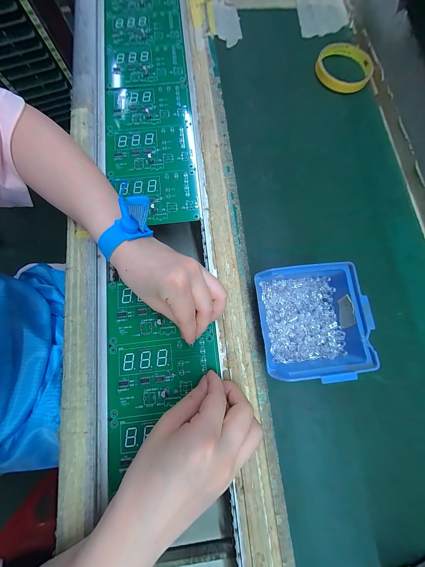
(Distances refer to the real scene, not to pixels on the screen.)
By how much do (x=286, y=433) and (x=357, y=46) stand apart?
56.0 centimetres

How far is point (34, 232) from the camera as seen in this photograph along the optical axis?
45.84 inches

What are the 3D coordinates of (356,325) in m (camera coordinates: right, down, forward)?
(0.138, 0.040, 0.180)

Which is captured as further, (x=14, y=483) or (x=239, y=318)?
(x=14, y=483)

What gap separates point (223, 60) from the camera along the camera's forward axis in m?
0.325

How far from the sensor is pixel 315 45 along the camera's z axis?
30.3cm

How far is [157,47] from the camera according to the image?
1.045 ft

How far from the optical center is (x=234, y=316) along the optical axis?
0.219 metres

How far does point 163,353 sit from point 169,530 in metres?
0.129

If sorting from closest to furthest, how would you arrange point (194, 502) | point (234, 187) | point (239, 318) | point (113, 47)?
point (194, 502)
point (239, 318)
point (234, 187)
point (113, 47)

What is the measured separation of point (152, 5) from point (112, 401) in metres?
0.663

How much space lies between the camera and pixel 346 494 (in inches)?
7.56

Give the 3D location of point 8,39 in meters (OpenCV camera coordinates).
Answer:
(-0.505, -0.604, 0.465)

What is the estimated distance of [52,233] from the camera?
1.221 meters

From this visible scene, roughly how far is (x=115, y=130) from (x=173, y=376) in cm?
35.5

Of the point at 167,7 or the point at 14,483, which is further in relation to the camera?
the point at 14,483

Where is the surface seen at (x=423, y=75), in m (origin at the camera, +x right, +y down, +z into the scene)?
(0.252, -0.248, 0.224)

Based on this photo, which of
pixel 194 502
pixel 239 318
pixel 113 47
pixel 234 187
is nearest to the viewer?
pixel 194 502

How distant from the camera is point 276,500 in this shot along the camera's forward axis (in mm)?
184

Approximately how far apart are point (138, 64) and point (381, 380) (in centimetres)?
57.1

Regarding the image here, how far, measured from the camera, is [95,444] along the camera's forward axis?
0.195 m

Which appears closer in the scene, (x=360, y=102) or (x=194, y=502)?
(x=194, y=502)

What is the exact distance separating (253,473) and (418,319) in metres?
0.255
